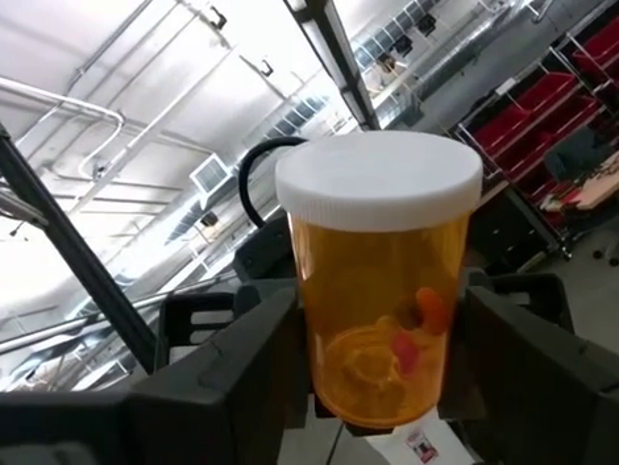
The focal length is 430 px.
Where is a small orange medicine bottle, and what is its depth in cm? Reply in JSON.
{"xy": [381, 187], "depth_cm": 8.4}
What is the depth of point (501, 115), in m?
4.463
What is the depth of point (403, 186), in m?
0.083
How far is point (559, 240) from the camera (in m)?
4.130
